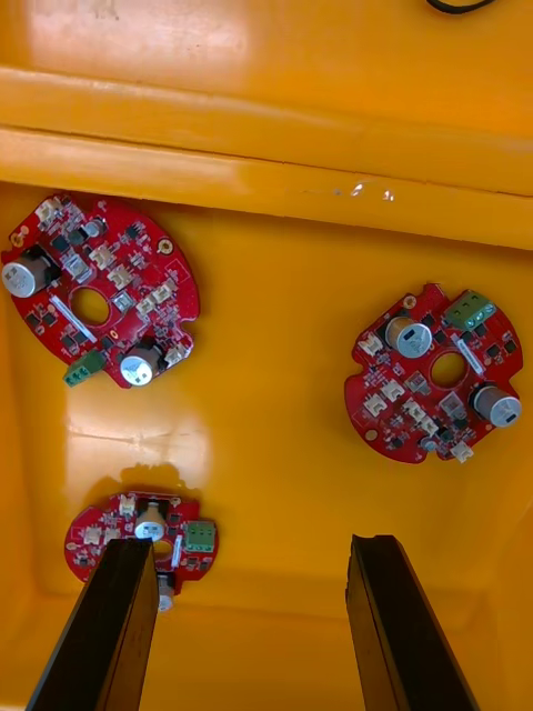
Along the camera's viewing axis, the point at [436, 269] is 0.202 m out.
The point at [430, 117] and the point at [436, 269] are 0.064 m apart.
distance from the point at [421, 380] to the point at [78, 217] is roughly 0.173 m
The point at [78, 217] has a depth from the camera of 0.184 m.
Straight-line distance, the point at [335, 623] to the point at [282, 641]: 0.039 m.
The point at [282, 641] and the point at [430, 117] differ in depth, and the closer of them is the point at [430, 117].
